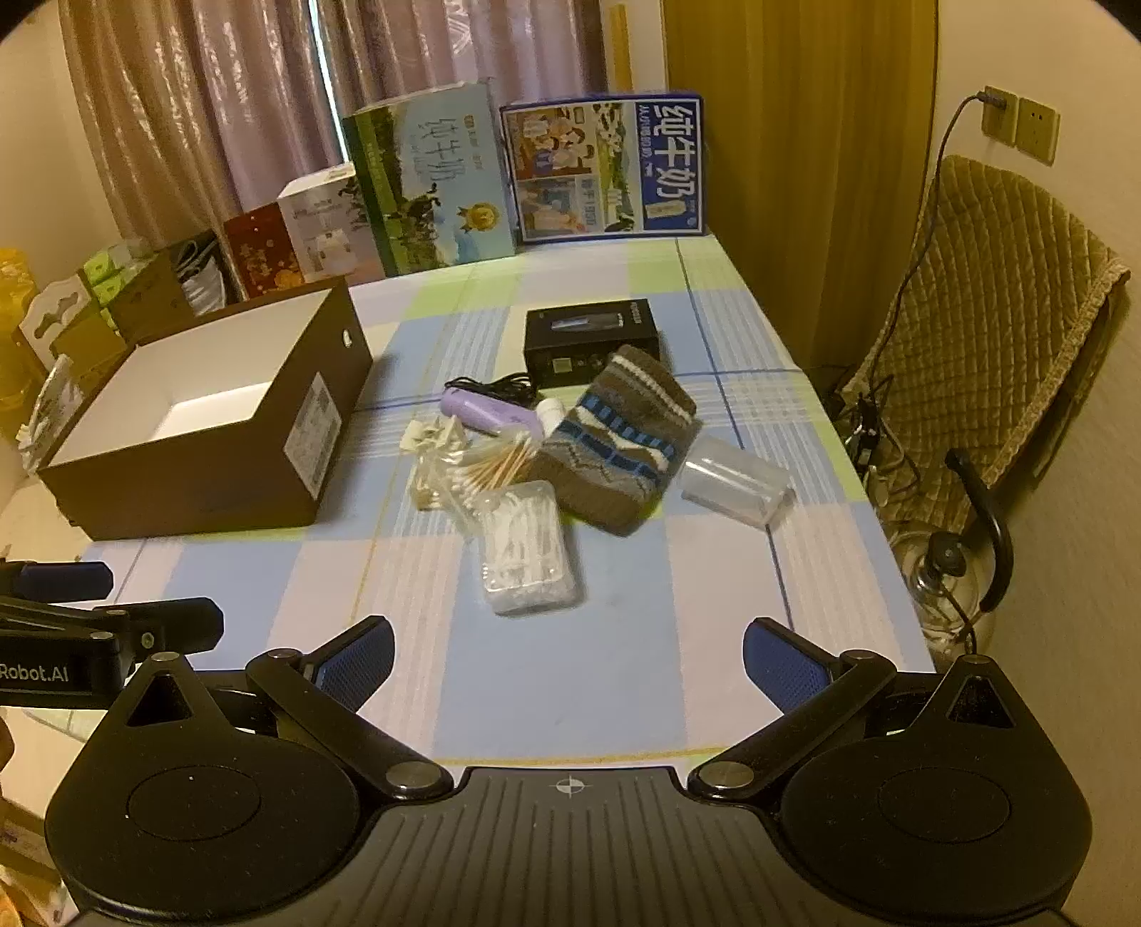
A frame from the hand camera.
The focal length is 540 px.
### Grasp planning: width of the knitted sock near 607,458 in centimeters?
9cm.

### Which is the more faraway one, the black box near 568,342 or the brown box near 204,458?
The black box.

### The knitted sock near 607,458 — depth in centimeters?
40cm.

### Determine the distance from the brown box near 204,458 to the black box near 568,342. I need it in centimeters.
34cm.

